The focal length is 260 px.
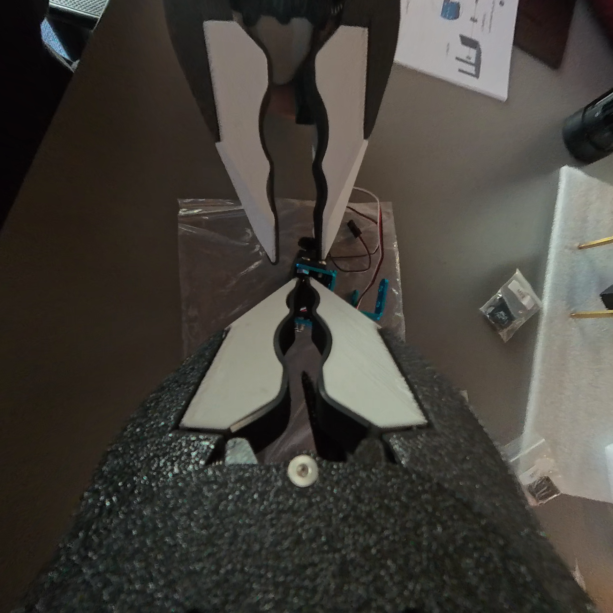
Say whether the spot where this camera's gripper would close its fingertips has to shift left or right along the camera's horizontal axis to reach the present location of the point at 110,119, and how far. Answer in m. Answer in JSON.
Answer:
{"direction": "left", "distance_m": 0.144}

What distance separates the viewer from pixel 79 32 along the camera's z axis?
0.334m

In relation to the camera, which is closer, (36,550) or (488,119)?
(36,550)

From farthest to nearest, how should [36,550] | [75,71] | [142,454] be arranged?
[75,71] → [36,550] → [142,454]

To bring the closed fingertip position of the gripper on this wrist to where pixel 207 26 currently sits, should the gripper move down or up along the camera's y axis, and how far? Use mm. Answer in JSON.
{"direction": "up", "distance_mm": 96}

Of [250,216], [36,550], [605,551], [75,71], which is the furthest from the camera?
[605,551]

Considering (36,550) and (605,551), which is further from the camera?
(605,551)

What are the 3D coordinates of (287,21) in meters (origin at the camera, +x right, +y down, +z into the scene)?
(-0.008, -0.128, 0.116)

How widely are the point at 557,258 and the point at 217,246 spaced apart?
1.044ft

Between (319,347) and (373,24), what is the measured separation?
0.457 feet

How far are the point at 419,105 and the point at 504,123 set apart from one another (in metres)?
0.095

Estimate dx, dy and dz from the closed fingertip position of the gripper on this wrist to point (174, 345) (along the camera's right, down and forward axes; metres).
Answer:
(-0.094, 0.044, 0.033)

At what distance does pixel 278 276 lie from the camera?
0.668 ft

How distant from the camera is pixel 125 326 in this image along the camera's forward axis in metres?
0.180

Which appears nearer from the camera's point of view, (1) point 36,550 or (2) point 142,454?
(2) point 142,454

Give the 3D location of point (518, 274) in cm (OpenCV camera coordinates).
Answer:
(20.4, -3.1, 24.6)

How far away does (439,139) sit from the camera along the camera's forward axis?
0.243 m

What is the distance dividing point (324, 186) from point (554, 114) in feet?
1.049

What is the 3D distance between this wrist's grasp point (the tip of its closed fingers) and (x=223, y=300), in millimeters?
76

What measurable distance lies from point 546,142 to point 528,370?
0.235 metres

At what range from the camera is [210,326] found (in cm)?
19.1

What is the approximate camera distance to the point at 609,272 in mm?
262

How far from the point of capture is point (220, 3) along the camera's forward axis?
0.100 metres

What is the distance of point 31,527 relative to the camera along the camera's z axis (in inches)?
6.33

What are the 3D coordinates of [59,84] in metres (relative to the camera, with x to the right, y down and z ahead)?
(-0.209, -0.187, 0.217)

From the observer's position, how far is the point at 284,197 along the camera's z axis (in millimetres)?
210

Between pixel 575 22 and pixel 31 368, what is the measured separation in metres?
0.612
